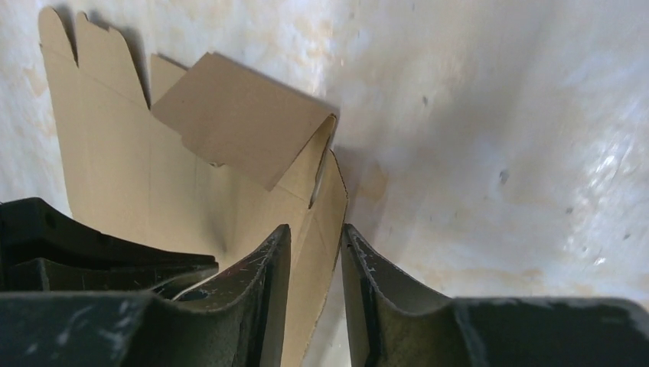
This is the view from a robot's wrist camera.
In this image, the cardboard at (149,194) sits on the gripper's left.
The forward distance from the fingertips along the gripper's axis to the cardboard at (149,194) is 90 mm.
